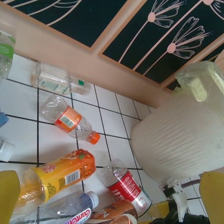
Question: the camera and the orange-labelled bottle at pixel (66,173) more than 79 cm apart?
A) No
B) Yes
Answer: A

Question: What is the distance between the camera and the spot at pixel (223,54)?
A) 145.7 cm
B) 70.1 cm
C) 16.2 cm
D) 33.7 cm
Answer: B

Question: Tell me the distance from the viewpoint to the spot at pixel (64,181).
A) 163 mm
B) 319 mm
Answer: B

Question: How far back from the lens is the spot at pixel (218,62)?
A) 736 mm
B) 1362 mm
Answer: A

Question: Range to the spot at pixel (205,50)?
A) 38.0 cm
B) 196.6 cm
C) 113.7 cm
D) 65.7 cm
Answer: D

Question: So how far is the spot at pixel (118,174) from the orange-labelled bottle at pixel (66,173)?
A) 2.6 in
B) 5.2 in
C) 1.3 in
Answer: B

